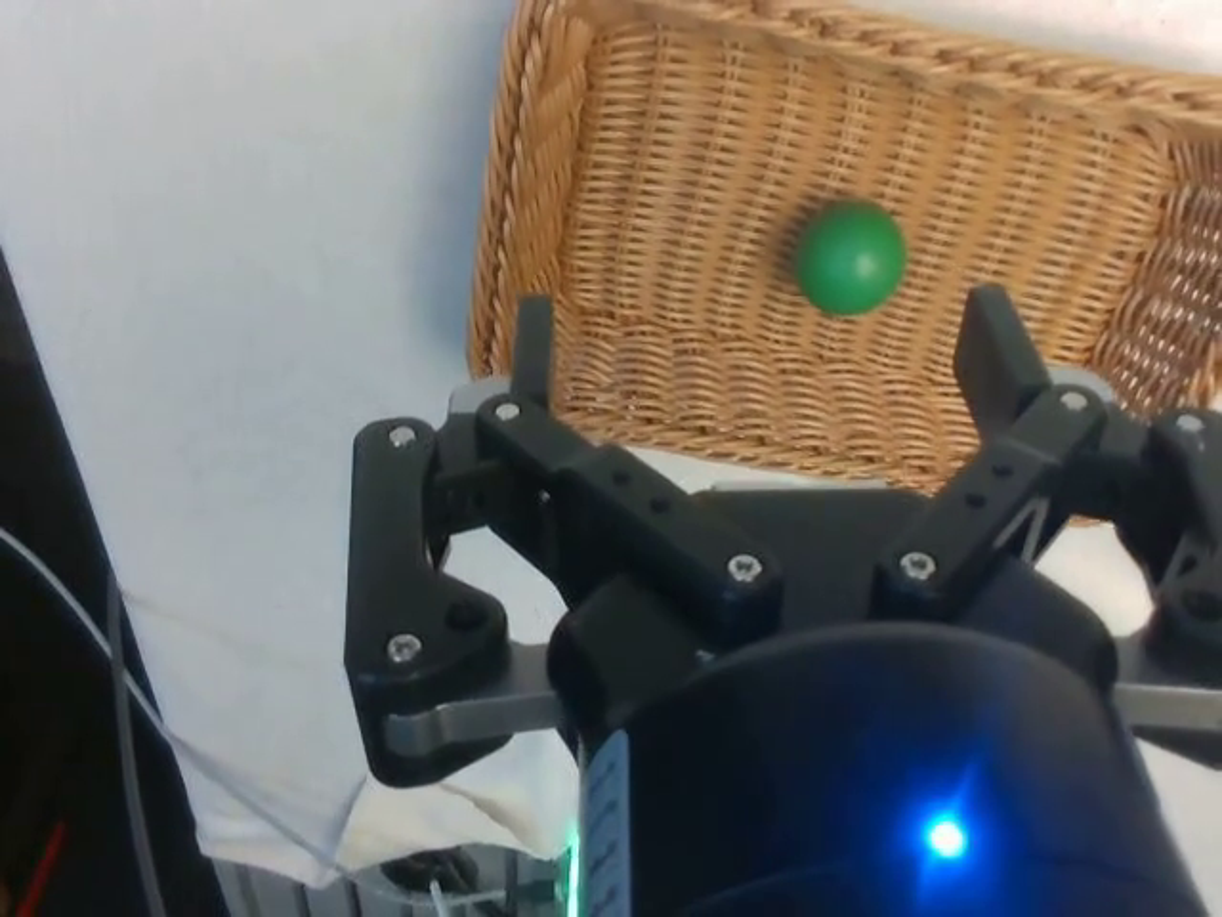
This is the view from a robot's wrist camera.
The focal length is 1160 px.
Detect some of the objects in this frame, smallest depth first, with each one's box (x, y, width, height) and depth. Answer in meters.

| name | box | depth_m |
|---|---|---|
| green ball | [794, 201, 113, 114] | 0.452 |
| brown wicker basket | [470, 0, 752, 487] | 0.466 |
| white cloth | [0, 0, 1222, 883] | 0.510 |

